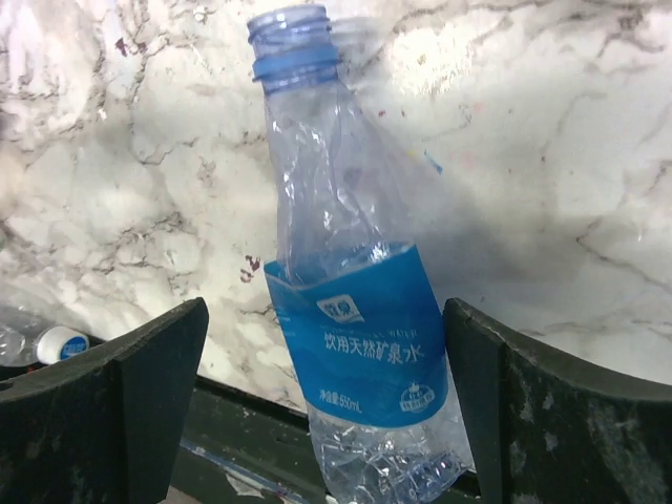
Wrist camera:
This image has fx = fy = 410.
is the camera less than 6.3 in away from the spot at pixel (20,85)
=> No
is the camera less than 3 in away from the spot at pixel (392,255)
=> No
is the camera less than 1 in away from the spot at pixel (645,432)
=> No
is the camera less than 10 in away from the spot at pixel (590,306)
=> Yes
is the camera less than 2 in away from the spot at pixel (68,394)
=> No
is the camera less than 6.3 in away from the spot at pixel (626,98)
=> Yes
